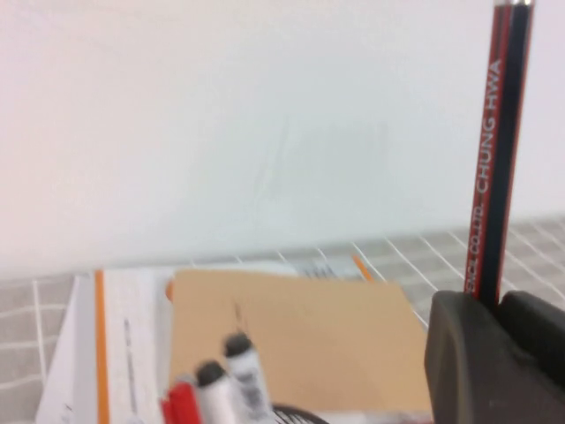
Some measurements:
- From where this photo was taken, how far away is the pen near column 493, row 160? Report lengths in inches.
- Close to 3.9 inches.
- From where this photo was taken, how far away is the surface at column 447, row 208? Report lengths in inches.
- Close to 25.8 inches.
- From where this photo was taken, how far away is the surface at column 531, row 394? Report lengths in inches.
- Close to 2.8 inches.
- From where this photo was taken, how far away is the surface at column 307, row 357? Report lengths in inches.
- Close to 17.0 inches.
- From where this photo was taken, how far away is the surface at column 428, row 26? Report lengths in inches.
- Close to 19.9 inches.
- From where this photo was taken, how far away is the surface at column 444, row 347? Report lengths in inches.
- Close to 4.1 inches.
